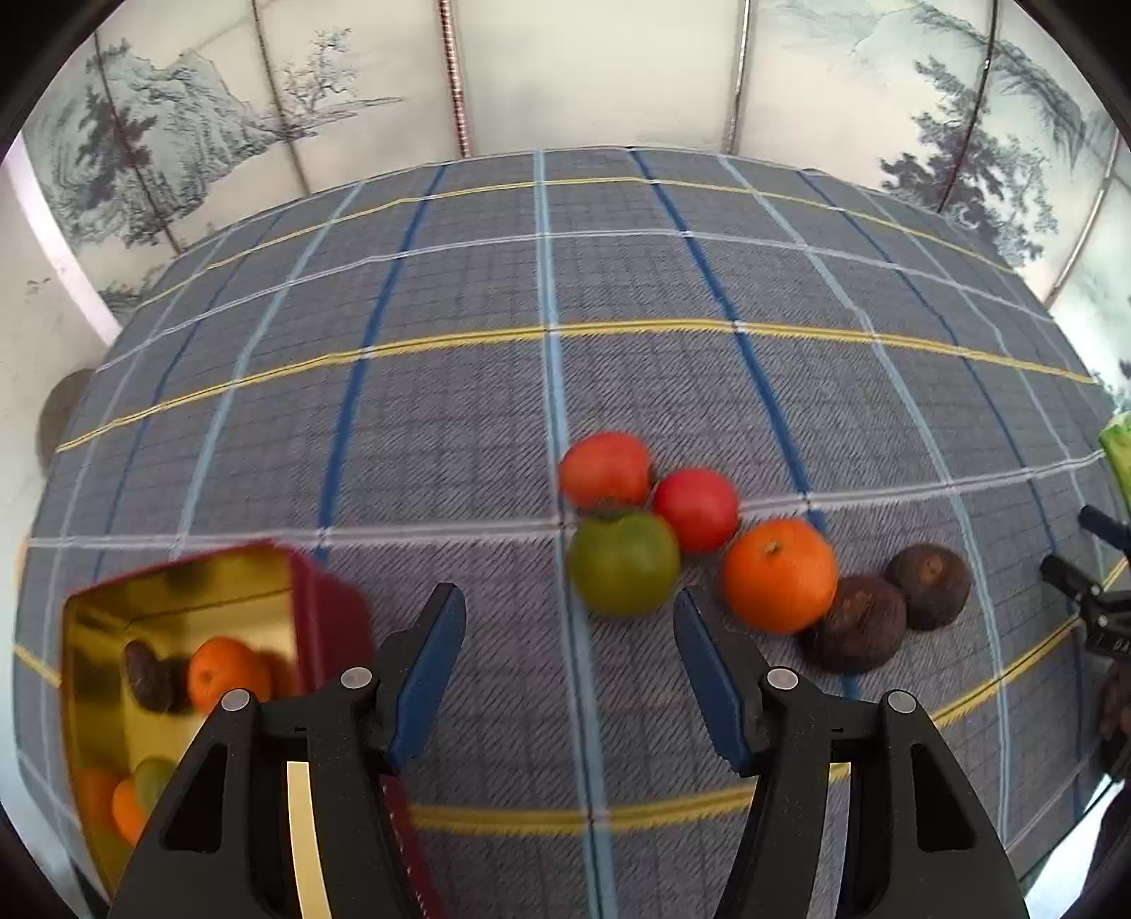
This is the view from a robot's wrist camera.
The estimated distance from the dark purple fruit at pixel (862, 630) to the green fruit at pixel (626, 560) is 8.8 cm.
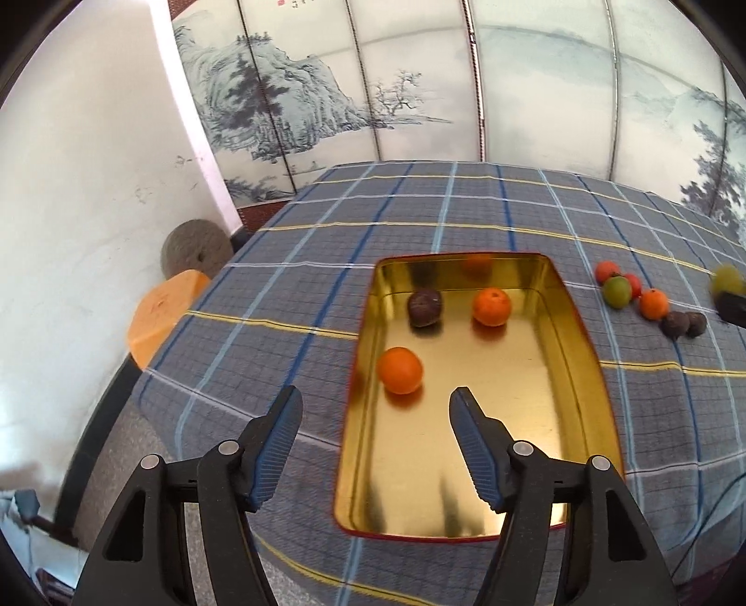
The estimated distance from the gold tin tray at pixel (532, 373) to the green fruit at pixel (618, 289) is 14.8 cm.
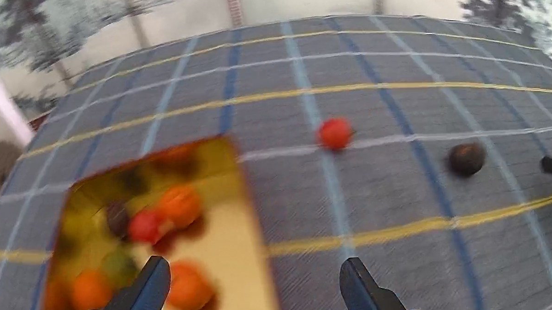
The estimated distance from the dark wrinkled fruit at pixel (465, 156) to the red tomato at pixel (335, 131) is 13.6 cm.
